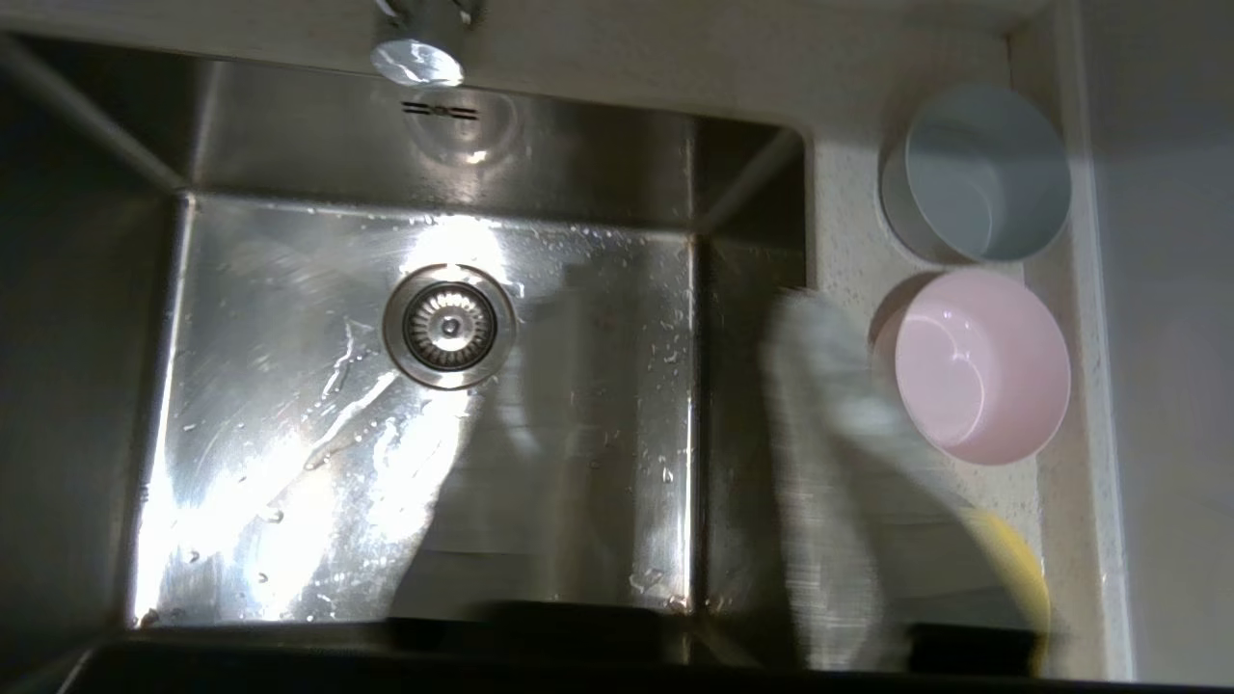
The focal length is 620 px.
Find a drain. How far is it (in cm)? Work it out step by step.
Position in the image: (447, 326)
Edge pixels: (449, 265), (449, 388)
Apparent span = 388 − 265 = 123 px
Actual span ≈ 11.8 cm
Depth = focal length × actual span ÷ apparent span = 620 × 11.8 ÷ 123 = 59.5 cm
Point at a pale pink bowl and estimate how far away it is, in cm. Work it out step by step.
Position in the image: (983, 364)
Edge pixels: (933, 280), (1030, 455)
Apparent span = √((1030 − 933)² + (455 − 280)²) = 200 px
Actual span ≈ 12.9 cm
Depth = focal length × actual span ÷ apparent span = 620 × 12.9 ÷ 200 = 40.0 cm
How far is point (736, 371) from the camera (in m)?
0.53
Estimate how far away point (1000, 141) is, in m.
0.43
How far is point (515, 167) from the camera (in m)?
0.51
